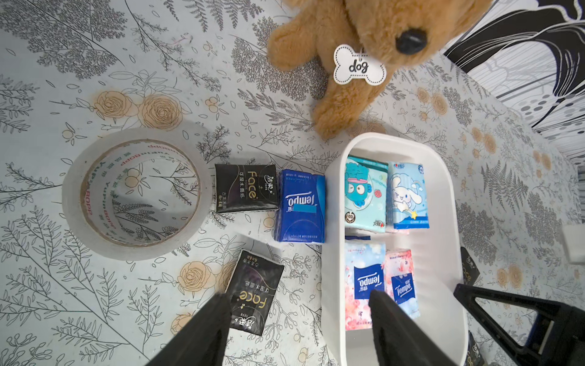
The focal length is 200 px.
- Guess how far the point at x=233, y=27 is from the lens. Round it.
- Around 26 cm.
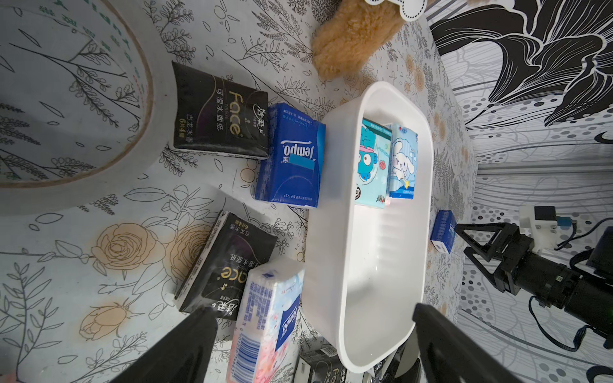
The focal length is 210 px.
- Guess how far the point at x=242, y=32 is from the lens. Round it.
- Around 17 cm.
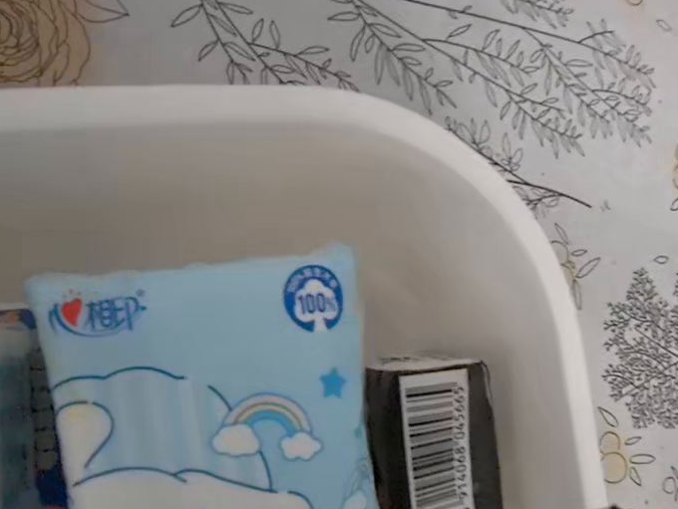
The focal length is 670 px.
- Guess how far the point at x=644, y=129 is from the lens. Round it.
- Around 22 cm.
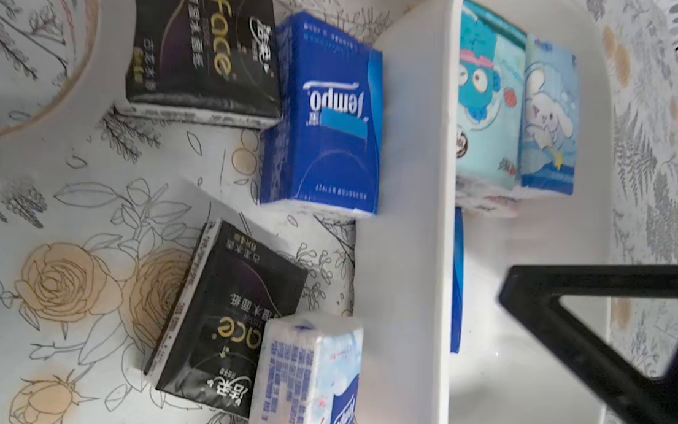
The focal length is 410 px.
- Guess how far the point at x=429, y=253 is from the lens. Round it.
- Around 18 cm.
